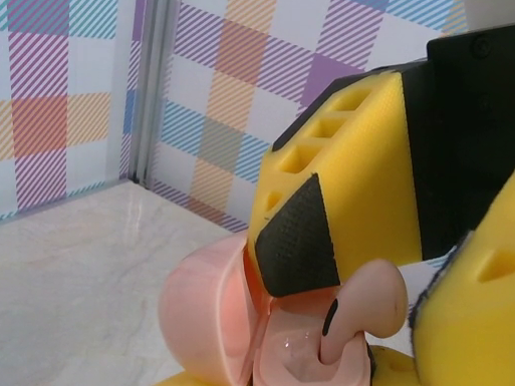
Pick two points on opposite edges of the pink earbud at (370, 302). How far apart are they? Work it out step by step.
Real size ≈ 1.7 cm
Endpoints: (323, 325), (405, 287)
Size in pixels = sqrt((405 - 323)^2 + (325 - 287)^2) = 90 px
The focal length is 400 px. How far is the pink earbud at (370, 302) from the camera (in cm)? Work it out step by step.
Distance = focal length * real size / size in pixels = 400 * 1.7 / 90 = 7.6 cm
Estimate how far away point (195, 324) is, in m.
0.060
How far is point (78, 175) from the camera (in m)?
0.705
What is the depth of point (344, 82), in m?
0.116
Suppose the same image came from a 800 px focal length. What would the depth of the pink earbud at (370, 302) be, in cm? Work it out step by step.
Distance = focal length * real size / size in pixels = 800 * 1.7 / 90 = 15.1 cm
